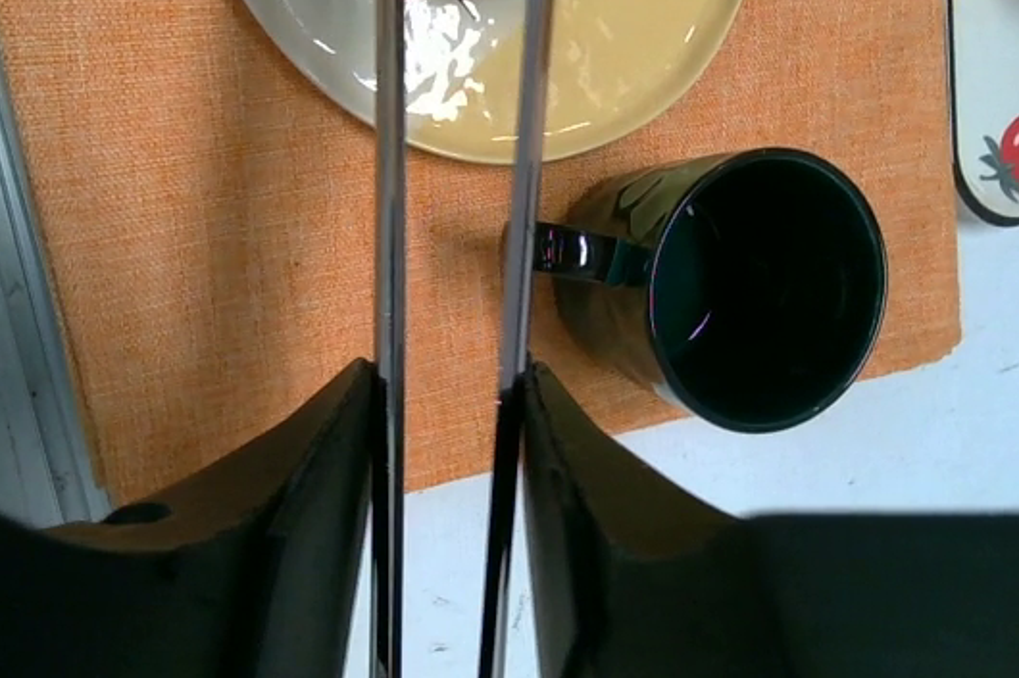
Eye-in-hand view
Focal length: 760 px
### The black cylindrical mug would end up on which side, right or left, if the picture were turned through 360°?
right

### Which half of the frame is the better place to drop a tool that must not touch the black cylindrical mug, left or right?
left

